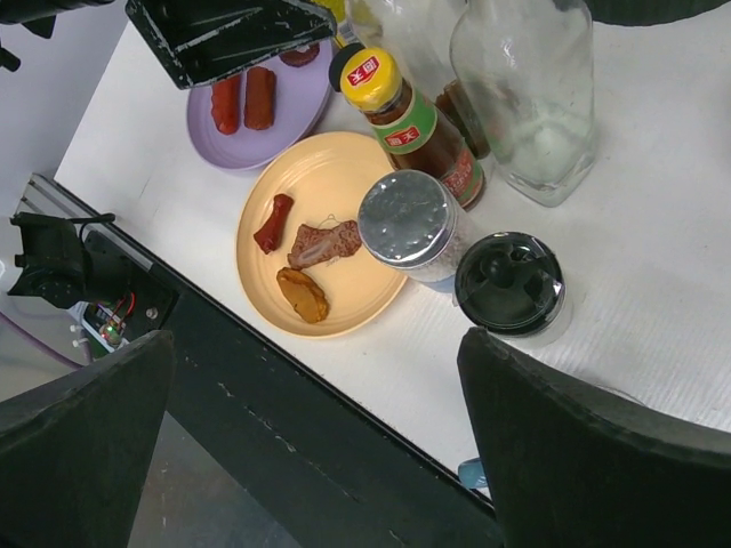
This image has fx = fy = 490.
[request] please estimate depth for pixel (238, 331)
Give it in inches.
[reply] 20.3
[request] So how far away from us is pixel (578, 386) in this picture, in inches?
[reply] 3.9
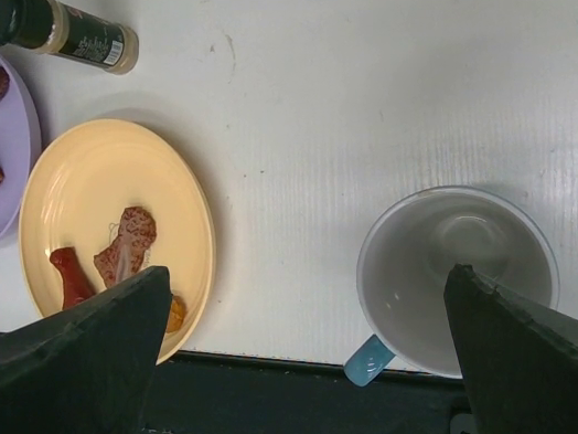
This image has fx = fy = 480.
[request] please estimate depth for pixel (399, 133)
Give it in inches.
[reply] 12.0
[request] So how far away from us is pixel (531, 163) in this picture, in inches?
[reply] 10.8
